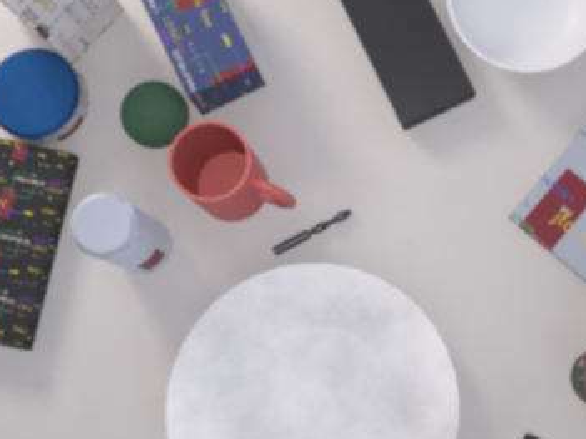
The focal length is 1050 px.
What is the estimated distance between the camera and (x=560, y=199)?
93.9 centimetres

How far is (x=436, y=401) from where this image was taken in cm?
92.5

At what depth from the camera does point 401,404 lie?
939 mm

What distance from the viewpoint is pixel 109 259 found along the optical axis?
0.870m

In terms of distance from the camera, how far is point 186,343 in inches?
37.47

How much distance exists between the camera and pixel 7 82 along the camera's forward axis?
3.256 ft
